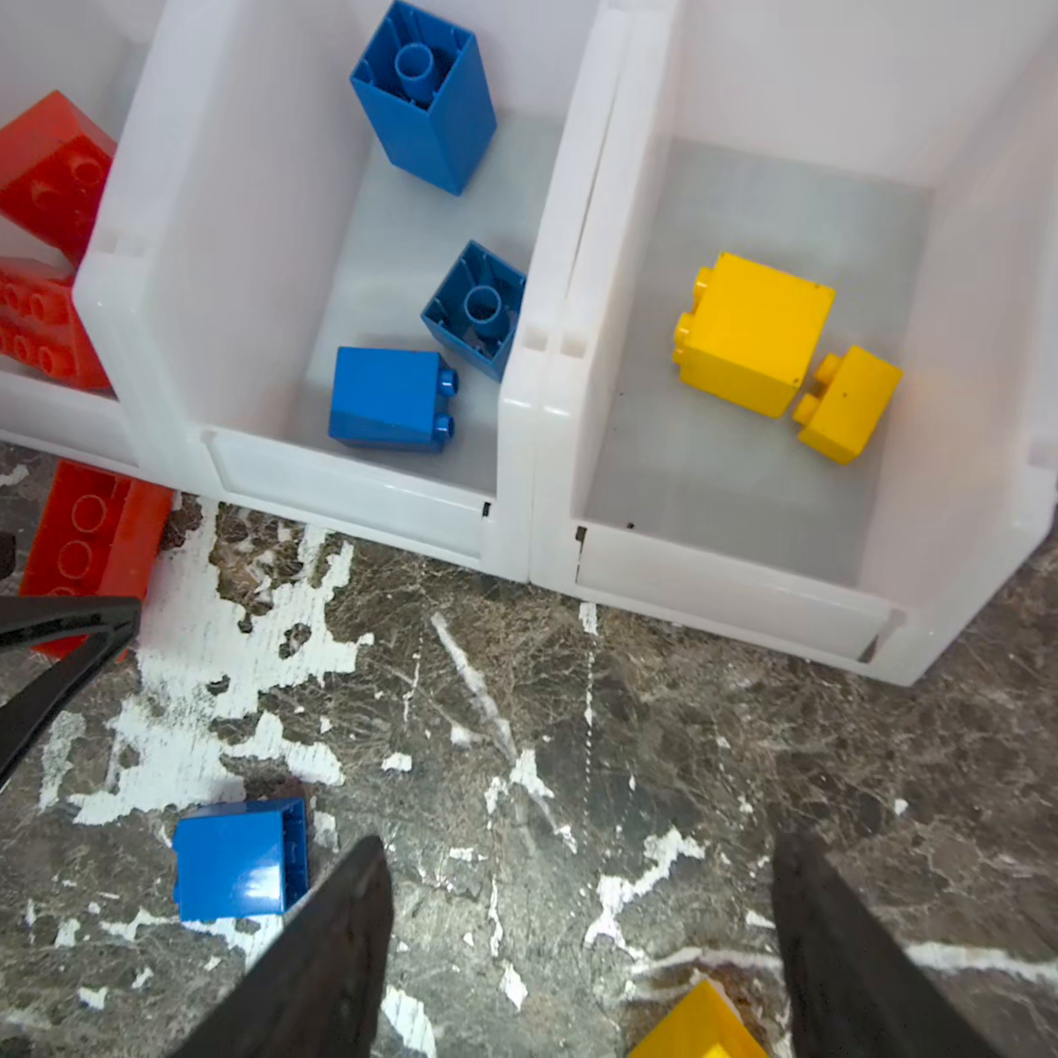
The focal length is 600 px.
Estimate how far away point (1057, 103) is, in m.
0.15
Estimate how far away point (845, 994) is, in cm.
6.8
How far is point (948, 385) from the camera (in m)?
0.17
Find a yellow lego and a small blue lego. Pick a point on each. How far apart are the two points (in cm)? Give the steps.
Yellow lego: pixel (749, 332), depth ≈ 18.8 cm
Small blue lego: pixel (397, 387), depth ≈ 21.3 cm
Offset across the image ≈ 11.9 cm
Depth offset = 21.3 - 18.8 = 2.5 cm
Straight-line distance = √(offset across the image² + depth offset²) = √(11.9² + 2.5²) = 12.2 cm
